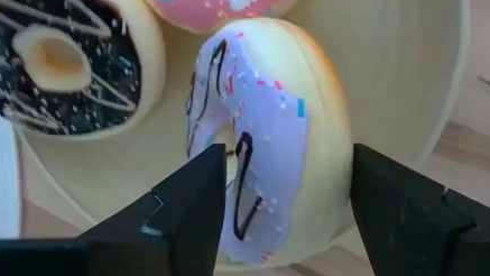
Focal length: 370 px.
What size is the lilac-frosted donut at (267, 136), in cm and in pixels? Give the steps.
Real span: about 6.7 cm
Edges: (249, 19), (288, 264)
Span in the image = sqrt((288 - 249)^2 + (264 - 19)^2) = 248 px
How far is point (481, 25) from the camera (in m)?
0.14
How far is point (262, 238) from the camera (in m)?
0.09
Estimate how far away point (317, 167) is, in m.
0.09
